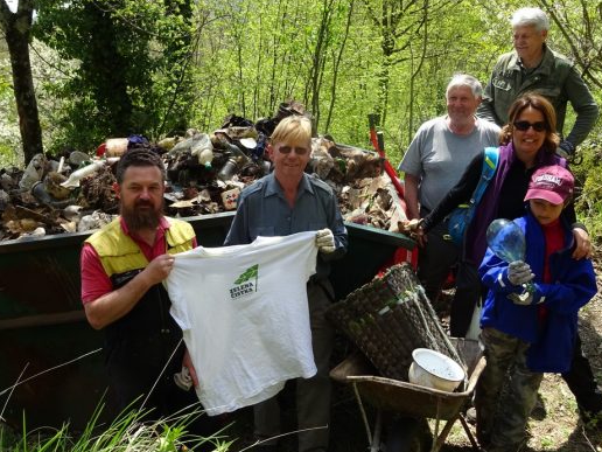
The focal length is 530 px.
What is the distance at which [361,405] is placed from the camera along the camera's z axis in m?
2.79

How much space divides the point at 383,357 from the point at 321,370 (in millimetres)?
416

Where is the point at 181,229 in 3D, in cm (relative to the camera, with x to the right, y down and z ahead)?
(-62, 2, 274)

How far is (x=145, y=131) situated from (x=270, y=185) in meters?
7.71

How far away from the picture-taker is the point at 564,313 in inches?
110

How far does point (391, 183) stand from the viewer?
4166 mm

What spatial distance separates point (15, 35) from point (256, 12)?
4.32m

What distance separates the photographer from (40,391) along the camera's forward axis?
3542 millimetres

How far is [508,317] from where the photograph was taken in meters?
2.89

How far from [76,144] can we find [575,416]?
940 centimetres

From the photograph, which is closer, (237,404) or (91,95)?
(237,404)

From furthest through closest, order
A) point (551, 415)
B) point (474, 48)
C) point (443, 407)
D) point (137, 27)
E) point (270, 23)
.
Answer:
point (474, 48) → point (270, 23) → point (137, 27) → point (551, 415) → point (443, 407)

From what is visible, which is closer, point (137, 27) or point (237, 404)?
point (237, 404)

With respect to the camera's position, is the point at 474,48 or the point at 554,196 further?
the point at 474,48

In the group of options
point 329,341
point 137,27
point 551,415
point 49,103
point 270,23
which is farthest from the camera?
point 49,103

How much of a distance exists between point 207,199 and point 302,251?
51.4 inches

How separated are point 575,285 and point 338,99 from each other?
10.4 metres

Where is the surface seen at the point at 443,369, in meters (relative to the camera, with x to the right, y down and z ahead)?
(0.69, 0.70, 2.66)

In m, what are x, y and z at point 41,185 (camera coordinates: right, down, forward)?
(-2.03, -0.32, 4.06)

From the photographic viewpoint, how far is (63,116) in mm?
10681

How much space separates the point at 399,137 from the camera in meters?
16.0

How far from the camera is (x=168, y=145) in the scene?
16.3ft

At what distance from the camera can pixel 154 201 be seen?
8.22 feet
